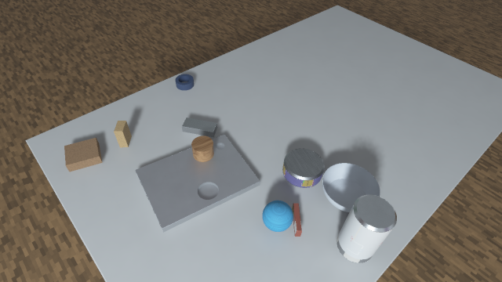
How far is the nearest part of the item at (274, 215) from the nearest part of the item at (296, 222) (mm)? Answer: around 5 millimeters
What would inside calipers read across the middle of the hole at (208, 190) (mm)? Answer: around 42 millimeters
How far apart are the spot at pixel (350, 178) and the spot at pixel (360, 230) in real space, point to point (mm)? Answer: around 196 millimeters
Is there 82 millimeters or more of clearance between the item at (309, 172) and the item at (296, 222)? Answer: nope
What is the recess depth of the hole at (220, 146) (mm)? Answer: around 7 millimeters
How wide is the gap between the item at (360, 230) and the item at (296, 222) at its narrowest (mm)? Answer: around 65 millimeters
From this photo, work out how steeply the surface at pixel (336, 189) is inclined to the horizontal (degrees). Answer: around 0 degrees
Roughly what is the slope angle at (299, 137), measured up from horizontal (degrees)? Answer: around 0 degrees
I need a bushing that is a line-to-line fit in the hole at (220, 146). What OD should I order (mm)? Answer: around 20 millimeters
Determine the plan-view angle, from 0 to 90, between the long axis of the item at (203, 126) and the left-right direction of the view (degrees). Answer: around 12 degrees
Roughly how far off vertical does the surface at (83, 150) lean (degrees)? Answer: around 90 degrees
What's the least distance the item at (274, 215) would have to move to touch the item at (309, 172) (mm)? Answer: around 67 millimeters
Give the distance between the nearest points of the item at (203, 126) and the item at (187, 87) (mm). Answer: around 127 millimeters
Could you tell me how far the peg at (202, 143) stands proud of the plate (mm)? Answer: around 34 millimeters
